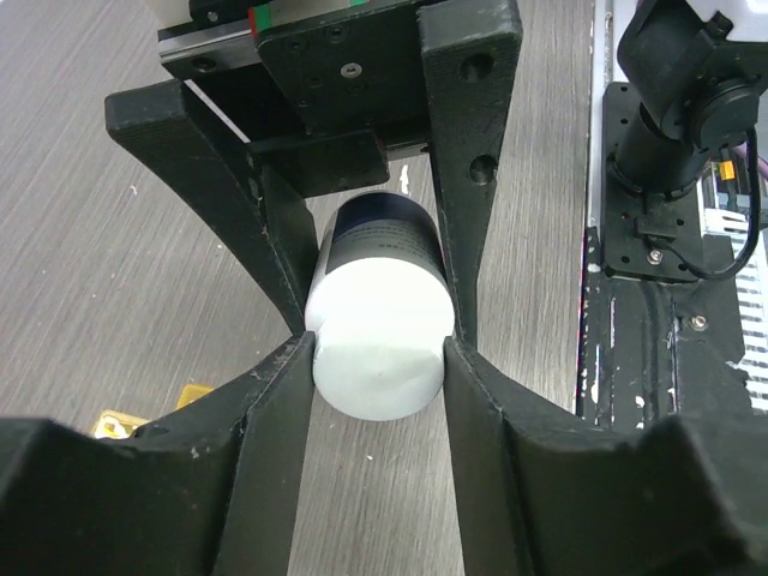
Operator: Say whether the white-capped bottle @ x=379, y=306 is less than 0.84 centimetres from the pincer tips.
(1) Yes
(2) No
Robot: (2)
